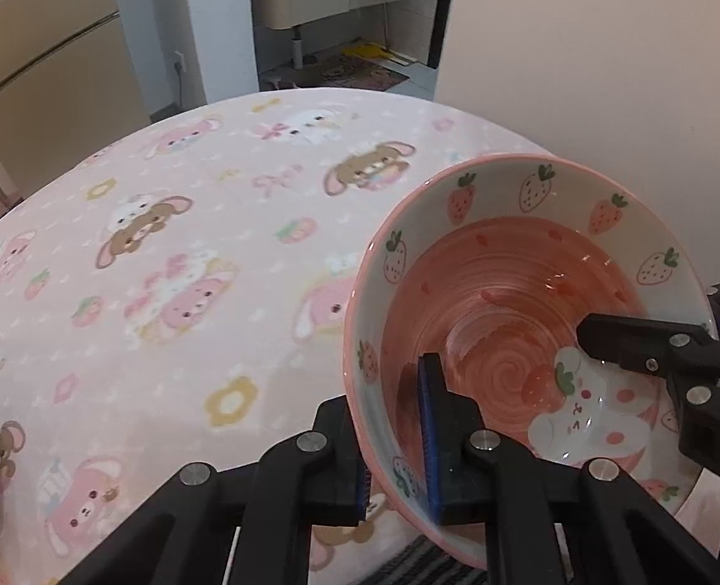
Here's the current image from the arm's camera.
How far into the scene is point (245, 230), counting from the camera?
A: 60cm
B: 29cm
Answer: B
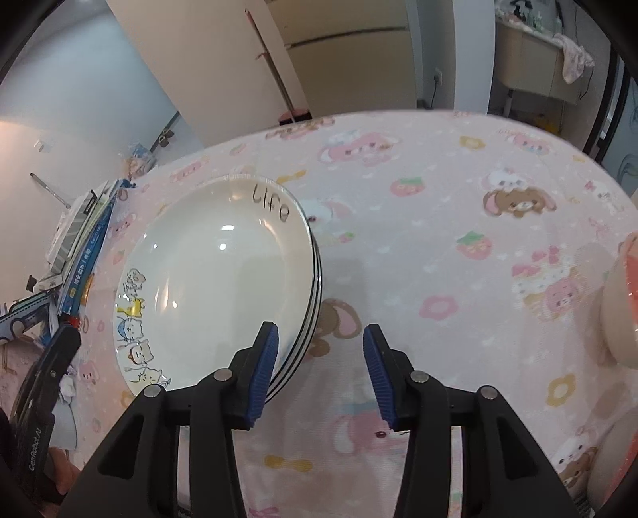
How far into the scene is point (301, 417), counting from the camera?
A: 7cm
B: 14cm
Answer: B
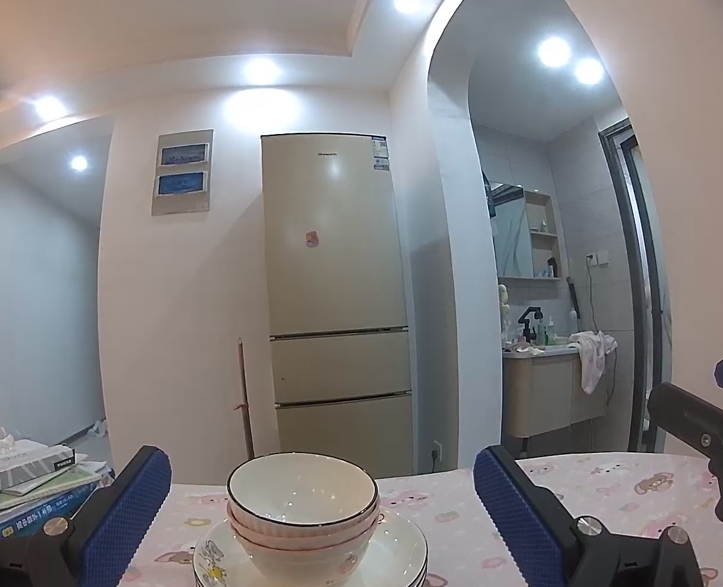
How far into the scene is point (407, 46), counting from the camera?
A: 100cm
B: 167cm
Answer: B
